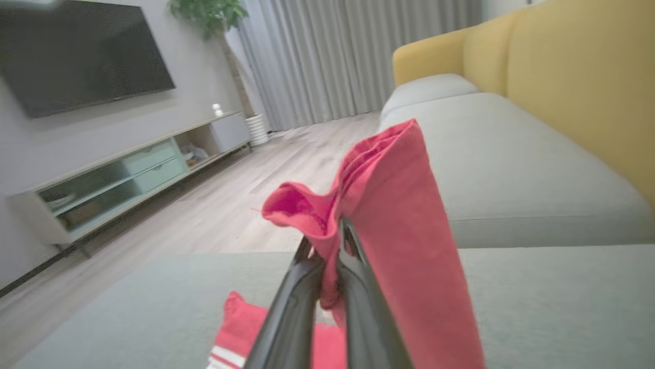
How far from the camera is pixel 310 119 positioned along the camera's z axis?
3.694 m

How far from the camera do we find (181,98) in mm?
2563

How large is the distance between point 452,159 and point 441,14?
3.071m

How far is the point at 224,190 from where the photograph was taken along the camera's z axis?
2.027 meters

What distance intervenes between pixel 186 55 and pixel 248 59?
42.40 inches

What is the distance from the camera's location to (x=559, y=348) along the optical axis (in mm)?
188

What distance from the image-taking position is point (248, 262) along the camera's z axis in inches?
16.84

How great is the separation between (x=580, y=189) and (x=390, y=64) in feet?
10.474

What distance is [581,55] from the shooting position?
0.578 meters

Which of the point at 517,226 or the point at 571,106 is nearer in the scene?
the point at 517,226

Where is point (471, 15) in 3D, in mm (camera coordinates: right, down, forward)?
(1546, -2040, 2632)

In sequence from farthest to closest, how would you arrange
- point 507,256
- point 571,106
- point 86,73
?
point 86,73
point 571,106
point 507,256

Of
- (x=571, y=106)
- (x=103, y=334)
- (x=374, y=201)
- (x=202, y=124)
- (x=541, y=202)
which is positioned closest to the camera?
(x=374, y=201)

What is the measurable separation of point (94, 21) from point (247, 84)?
6.253 ft

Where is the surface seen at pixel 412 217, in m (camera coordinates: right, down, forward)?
(0.044, 0.006, 0.130)

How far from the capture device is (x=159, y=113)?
234.5cm

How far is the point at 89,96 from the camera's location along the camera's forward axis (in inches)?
69.15

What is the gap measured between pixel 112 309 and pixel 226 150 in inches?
96.17

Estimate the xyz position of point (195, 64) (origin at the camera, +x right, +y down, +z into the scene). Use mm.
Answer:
(-1463, -1546, 2739)

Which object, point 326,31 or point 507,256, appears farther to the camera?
point 326,31

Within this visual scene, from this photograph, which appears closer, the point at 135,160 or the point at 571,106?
the point at 571,106

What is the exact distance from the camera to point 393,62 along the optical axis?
241.5cm

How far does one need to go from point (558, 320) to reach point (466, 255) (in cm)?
12.1
